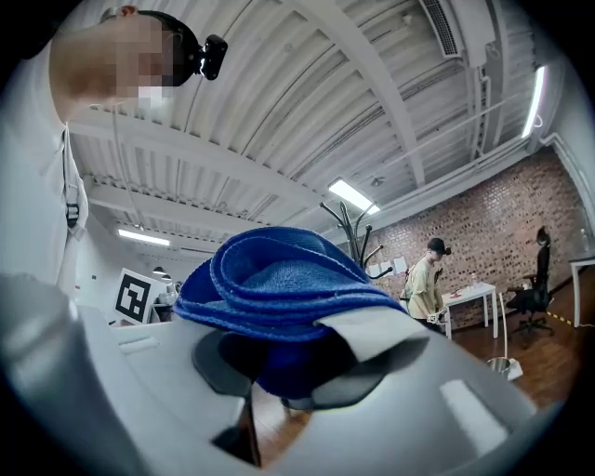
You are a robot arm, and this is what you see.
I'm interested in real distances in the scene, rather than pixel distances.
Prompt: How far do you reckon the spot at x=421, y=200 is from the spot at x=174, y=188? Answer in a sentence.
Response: I'd say 13.6 feet.

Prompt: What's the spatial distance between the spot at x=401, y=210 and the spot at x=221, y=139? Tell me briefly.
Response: ~9.8 feet

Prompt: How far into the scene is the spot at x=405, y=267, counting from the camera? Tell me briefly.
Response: Around 6.8 feet.

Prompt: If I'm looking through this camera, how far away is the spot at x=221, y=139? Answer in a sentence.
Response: The spot at x=221, y=139 sits about 4.1 feet away.

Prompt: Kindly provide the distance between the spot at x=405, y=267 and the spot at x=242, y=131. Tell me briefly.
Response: Estimated: 10.1 feet.

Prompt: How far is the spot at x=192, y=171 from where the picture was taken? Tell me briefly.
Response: Approximately 5.1 feet.

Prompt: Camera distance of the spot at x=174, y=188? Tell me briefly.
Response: 5.7 feet.

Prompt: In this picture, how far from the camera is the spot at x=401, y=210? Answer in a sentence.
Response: I'd say 7.4 feet.

